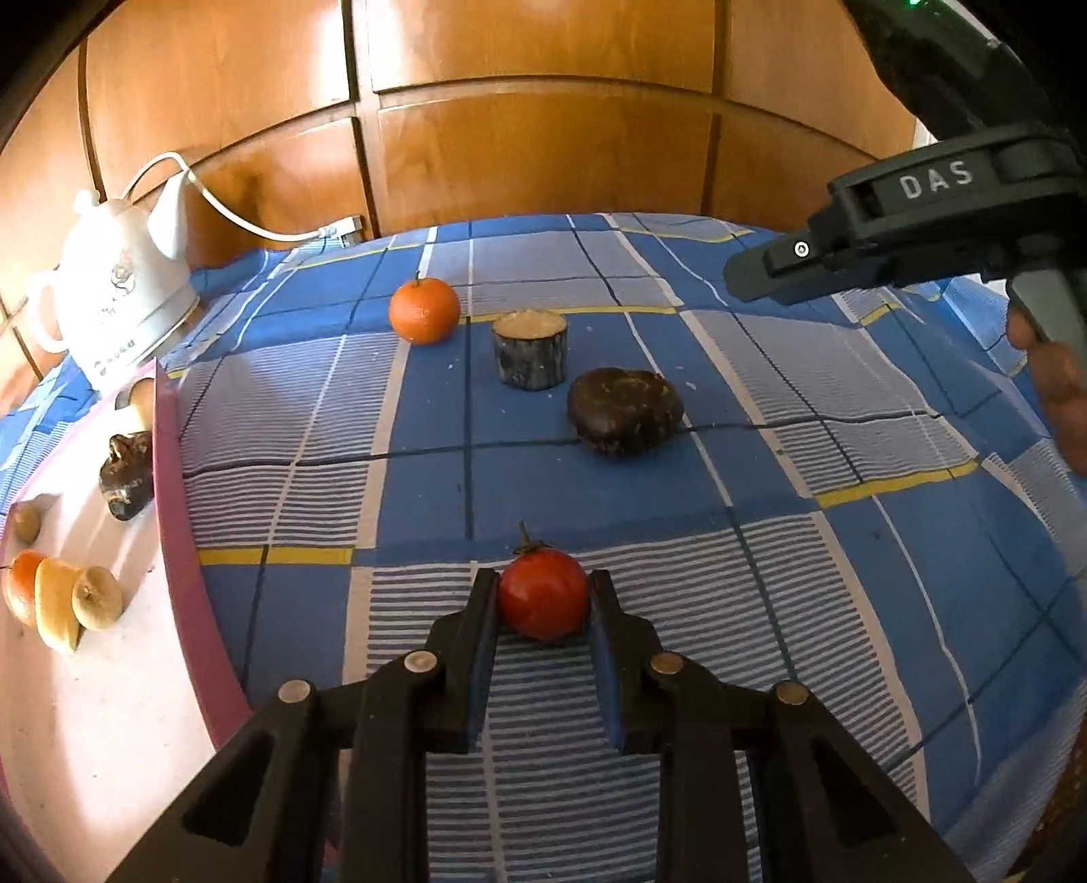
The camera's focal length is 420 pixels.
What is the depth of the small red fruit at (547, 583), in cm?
11.2
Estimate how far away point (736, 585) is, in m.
0.125
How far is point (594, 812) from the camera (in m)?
0.080
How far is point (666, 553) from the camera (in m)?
0.134
